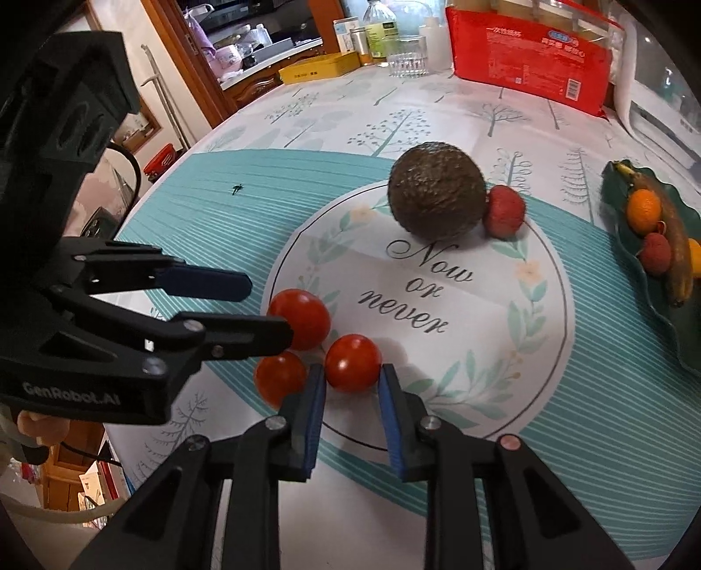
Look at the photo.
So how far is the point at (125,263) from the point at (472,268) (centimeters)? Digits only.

19.5

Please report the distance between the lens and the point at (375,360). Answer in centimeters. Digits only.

11.7

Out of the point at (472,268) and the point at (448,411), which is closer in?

point at (448,411)

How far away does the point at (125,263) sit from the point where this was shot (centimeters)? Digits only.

9.9

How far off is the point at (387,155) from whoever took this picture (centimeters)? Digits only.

22.5

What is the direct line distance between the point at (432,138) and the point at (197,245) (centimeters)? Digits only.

25.9

